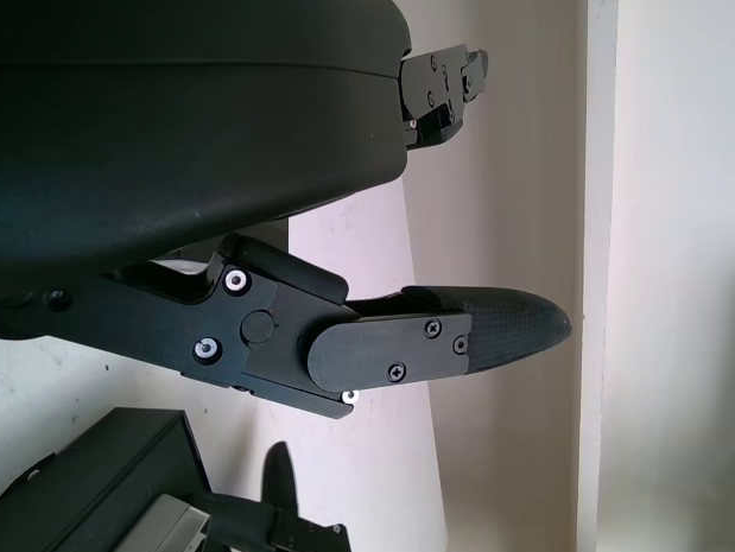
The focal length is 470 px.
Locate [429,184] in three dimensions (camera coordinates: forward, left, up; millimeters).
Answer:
(513, -68, 101)

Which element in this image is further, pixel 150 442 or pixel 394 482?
pixel 394 482

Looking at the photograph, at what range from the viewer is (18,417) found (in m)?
0.137

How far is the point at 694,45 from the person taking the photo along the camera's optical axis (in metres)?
0.401

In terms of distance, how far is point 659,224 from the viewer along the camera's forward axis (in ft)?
1.493

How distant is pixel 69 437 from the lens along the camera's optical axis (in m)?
0.150

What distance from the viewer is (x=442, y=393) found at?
0.576 metres

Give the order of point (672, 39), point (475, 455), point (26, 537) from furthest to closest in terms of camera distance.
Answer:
point (475, 455)
point (672, 39)
point (26, 537)

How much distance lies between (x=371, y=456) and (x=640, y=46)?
430 millimetres

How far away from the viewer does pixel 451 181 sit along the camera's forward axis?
504 millimetres

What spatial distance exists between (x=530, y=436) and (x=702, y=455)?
0.183m

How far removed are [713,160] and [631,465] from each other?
354 millimetres

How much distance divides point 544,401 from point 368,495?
10.12 inches

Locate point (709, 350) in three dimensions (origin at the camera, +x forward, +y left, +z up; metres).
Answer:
(0.479, -0.352, -0.077)

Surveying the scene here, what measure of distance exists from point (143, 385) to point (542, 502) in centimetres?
56.0

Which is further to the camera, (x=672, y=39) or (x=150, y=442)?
(x=672, y=39)

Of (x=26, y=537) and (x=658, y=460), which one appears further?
(x=658, y=460)

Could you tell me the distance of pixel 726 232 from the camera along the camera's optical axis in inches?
17.27

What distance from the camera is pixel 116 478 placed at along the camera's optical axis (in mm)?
129

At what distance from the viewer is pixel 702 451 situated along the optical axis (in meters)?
0.517

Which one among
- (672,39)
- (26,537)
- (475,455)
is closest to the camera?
(26,537)

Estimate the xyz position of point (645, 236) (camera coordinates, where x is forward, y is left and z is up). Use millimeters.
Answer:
(463, -277, 39)

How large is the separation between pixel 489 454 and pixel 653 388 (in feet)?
0.670
